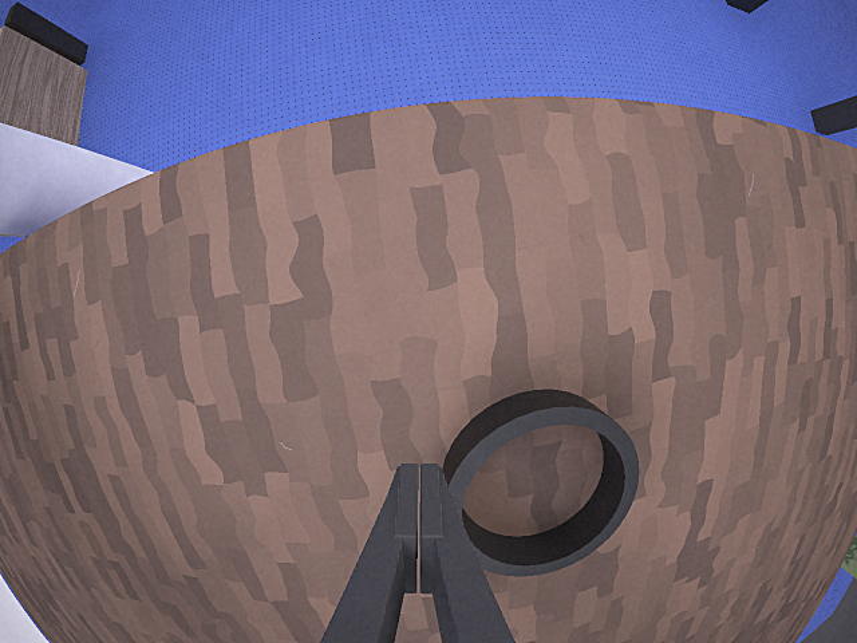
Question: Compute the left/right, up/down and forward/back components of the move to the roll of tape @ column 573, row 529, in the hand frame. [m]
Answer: 0.078m right / 0.056m down / 0.036m forward

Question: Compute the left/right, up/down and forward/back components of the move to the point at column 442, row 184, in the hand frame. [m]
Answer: 0.010m right / 0.108m up / 0.051m forward

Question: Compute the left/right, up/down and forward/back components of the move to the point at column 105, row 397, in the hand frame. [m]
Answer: 0.182m left / 0.007m up / 0.046m forward

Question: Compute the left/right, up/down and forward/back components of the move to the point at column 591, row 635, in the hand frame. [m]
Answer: 0.121m right / 0.179m down / 0.042m forward

